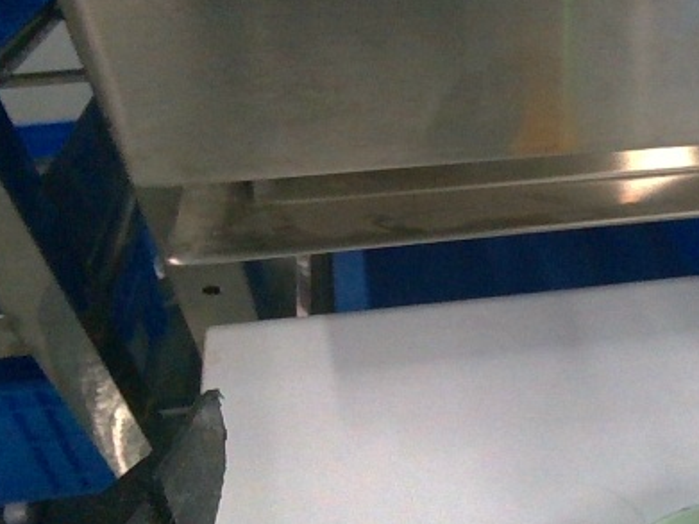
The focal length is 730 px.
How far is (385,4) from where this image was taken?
7.95 inches

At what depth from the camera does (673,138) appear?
0.233 m

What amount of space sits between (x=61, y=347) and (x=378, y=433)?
9.96 inches

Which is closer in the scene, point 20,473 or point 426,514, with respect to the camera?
point 426,514

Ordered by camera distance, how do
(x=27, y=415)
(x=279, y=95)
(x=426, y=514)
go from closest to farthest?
(x=279, y=95), (x=426, y=514), (x=27, y=415)

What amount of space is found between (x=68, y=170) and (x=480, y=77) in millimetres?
311

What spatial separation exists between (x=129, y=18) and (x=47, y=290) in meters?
0.260

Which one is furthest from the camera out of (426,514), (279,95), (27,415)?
(27,415)

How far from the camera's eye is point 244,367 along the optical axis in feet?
1.066

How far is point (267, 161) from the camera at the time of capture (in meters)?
0.229

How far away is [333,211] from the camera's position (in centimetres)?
26.8

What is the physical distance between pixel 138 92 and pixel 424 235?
105mm

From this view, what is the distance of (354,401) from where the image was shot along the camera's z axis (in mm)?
306

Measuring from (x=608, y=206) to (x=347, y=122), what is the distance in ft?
0.359

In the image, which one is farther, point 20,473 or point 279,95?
point 20,473

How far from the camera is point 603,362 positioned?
30.8 centimetres

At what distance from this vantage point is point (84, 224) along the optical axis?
45.8 cm

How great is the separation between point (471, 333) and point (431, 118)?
0.432ft

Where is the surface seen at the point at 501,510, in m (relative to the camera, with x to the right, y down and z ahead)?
(0.057, 0.094, 0.264)

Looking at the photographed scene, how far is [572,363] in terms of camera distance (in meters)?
0.308

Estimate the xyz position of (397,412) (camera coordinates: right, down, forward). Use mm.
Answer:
(20, 63, 300)

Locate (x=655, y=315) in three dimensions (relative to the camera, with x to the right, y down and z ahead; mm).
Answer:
(144, 25, 324)

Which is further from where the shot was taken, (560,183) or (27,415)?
(27,415)
